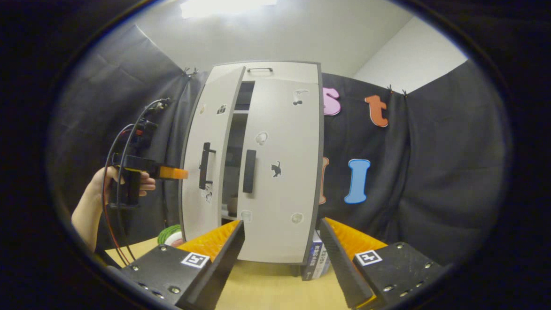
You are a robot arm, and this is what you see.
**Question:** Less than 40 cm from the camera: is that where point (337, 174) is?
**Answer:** No

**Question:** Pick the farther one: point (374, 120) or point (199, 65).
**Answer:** point (199, 65)

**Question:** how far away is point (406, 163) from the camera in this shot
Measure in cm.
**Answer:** 75.7

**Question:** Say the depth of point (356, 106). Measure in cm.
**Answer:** 86.8

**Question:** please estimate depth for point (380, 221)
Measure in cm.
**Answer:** 75.3

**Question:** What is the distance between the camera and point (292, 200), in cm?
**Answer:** 46.5

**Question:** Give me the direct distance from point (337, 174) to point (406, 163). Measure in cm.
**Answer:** 56.9

